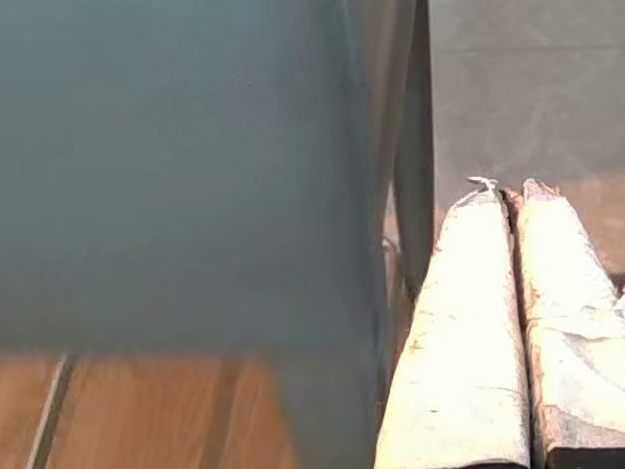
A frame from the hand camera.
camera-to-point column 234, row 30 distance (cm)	16.9
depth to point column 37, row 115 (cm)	19.4
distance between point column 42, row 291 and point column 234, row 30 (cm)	12.2
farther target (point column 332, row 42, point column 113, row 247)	point column 113, row 247
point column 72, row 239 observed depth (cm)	22.9
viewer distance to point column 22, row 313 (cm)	26.0
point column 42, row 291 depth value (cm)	25.0
